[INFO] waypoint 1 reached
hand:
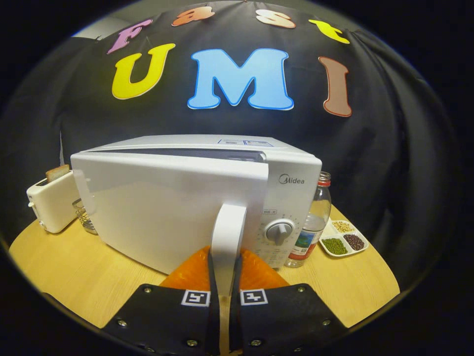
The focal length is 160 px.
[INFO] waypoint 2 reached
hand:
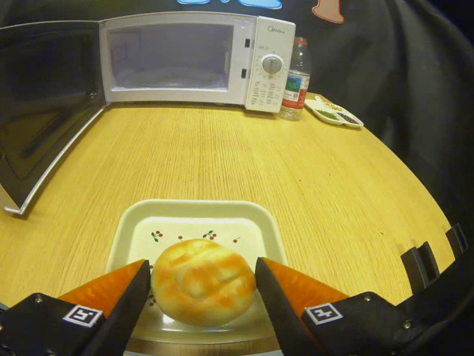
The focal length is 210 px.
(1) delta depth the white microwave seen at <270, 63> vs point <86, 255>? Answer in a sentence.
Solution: In this image, the white microwave seen at <270, 63> is behind point <86, 255> by roughly 188 mm.
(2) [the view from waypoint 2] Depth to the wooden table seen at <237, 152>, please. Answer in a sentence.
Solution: The distance from the camera to the wooden table seen at <237, 152> comes out to 309 mm.
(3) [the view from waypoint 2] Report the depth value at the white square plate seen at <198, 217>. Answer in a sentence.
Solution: Relative to the camera, the white square plate seen at <198, 217> sits at a depth of 204 mm.
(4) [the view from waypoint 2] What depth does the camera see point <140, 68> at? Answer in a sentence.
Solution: Relative to the camera, point <140, 68> sits at a depth of 349 mm.
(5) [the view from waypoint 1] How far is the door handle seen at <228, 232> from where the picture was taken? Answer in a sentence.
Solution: The distance from the camera to the door handle seen at <228, 232> is 104 mm.
